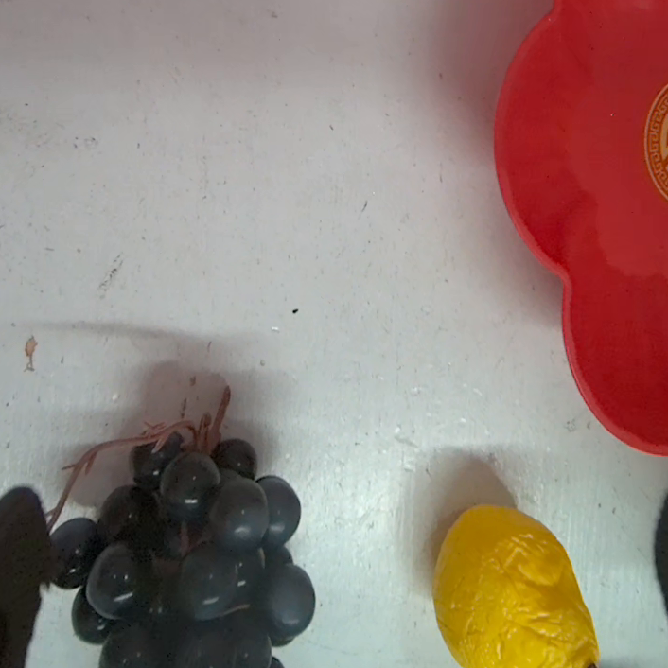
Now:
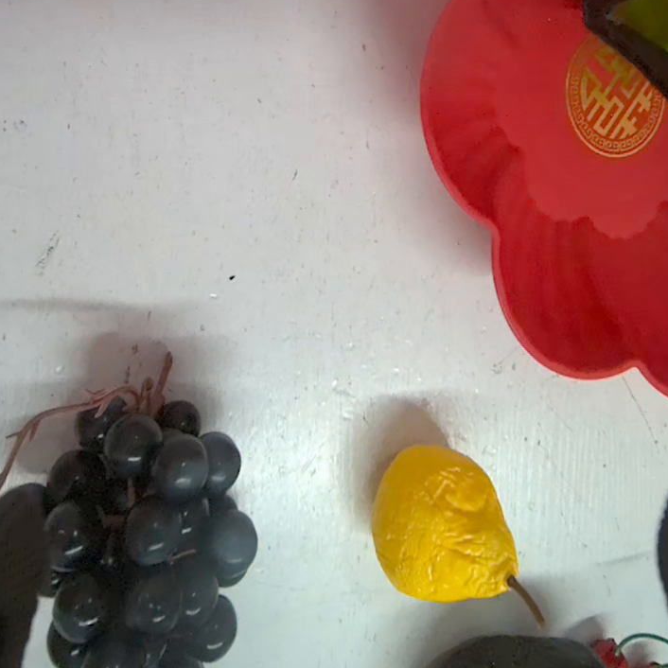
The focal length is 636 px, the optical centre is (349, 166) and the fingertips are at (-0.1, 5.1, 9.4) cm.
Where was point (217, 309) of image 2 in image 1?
[278, 344]
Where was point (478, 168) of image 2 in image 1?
[550, 212]
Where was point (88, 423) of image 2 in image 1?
[143, 458]
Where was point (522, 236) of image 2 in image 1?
[593, 289]
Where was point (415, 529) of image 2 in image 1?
[483, 600]
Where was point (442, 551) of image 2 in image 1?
[513, 627]
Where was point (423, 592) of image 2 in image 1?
out of view
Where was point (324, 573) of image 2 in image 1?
[378, 638]
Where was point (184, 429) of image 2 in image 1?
[241, 470]
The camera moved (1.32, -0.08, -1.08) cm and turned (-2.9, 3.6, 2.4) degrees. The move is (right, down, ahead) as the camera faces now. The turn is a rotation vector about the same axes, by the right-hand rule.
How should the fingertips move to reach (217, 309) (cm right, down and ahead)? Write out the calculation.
In image 1: (278, 344)
Lens distortion: small
Without the rotation = (278, 344) rotated by (2.9, -3.6, -2.4) degrees = (245, 315)
Disparity in x = 245 - 217 = 28 px
Pixels from centre = 245 - 349 = -104 px
Depth = (focal length * move right - pixels from centre * move ahead) / disparity = (636 * 1.32 - (-104) * (-1.08)) / 28 = (839.52 - 112.32) / 28 = 727.2 / 28 = 26.0 cm
Right of the camera: about -5.4 cm
Down from the camera: about 5.5 cm
From the fingertips = (right, down, depth) - fingertips = (-5.4, 5.5, 26.0) - (-0.1, 5.1, 9.4) = (-5.3, 0.4, 16.6) cm
Would the fingertips close on that exact spot? no
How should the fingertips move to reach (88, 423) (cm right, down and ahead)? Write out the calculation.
In image 1: (143, 458)
Lens distortion: small
Without the rotation = (143, 458) rotated by (2.9, -3.6, -2.4) degrees = (115, 435)
Disparity in x = 115 - 88 = 27 px
Pixels from centre = 115 - 349 = -234 px
Depth = (focal length * move right - pixels from centre * move ahead) / disparity = (636 * 1.32 - (-234) * (-1.08)) / 27 = (839.52 - 252.72) / 27 = 586.8 / 27 = 21.7 cm
Right of the camera: about -8.9 cm
Down from the camera: about 8.2 cm
From the fingertips = (right, down, depth) - fingertips = (-8.9, 8.2, 21.7) - (-0.1, 5.1, 9.4) = (-8.8, 3.1, 12.3) cm
Would the fingertips close on that exact spot? no
